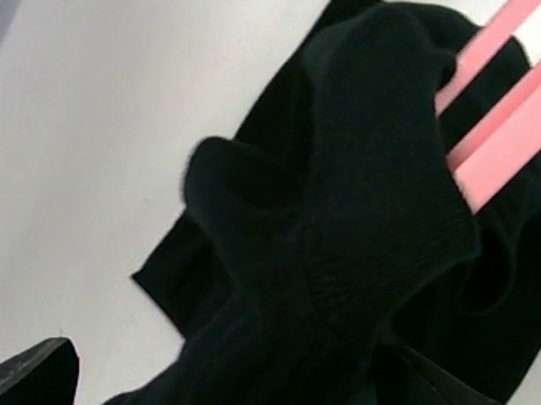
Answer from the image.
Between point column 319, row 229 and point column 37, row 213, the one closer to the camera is point column 319, row 229.
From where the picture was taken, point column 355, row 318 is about 123 millimetres away.
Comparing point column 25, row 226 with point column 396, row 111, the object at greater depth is point column 25, row 226.
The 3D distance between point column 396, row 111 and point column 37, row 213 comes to 428 millimetres.
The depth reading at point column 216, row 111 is 497 millimetres.
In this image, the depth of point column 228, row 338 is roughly 131 millimetres.
